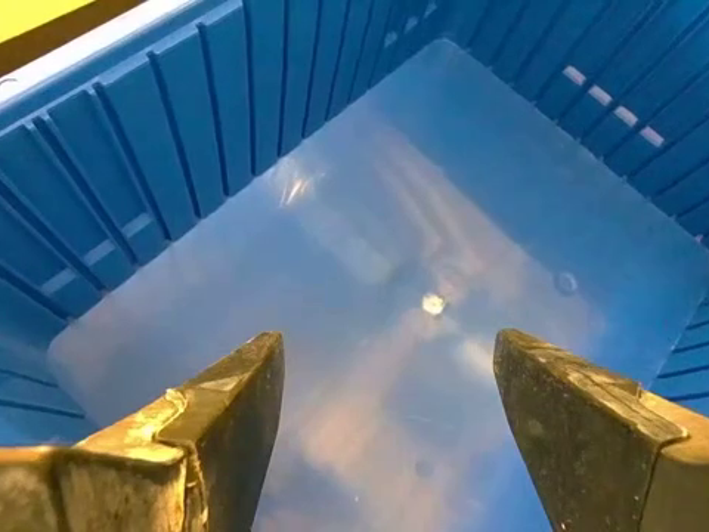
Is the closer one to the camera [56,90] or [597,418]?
[597,418]

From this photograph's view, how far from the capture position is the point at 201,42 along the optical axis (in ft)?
0.77

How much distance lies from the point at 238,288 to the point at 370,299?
0.09 metres

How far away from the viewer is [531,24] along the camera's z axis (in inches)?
15.14

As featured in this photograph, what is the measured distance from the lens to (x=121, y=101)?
221 mm

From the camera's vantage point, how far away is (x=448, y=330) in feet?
1.12

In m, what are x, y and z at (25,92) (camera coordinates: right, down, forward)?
(-0.131, -0.069, 0.188)

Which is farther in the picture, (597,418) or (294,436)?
(294,436)

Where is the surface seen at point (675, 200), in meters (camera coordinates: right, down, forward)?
(0.261, -0.053, 0.387)

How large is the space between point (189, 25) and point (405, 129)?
0.22 m

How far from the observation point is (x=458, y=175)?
393 mm

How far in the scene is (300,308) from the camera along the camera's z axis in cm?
33.6

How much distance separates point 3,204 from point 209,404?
0.20 meters

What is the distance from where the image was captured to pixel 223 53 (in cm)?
24.9

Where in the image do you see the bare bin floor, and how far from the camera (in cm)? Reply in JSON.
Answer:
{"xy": [423, 281], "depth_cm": 35.4}

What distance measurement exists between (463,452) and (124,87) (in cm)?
28.5

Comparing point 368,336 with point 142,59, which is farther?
point 368,336

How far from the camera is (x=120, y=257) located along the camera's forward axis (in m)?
0.31
